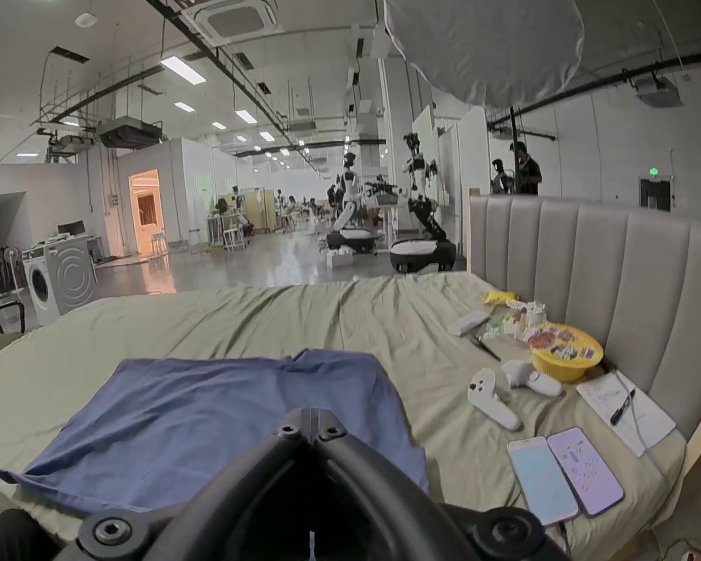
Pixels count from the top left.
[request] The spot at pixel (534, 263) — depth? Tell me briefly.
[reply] Measured from the camera, the spot at pixel (534, 263) is 770 mm away.
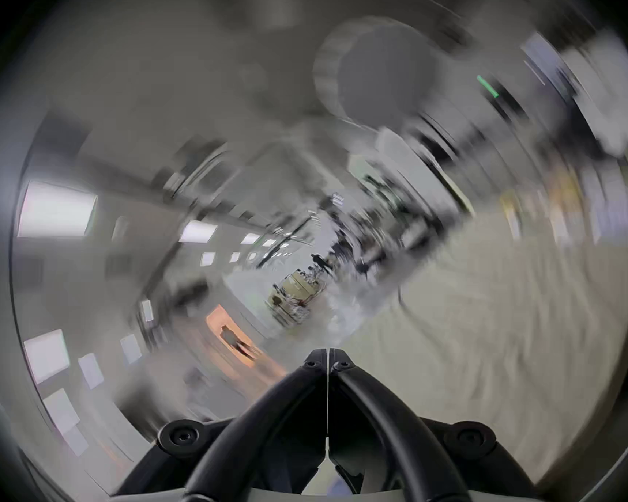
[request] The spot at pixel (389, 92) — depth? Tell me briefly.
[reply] Measured from the camera, the spot at pixel (389, 92) is 1063 mm away.
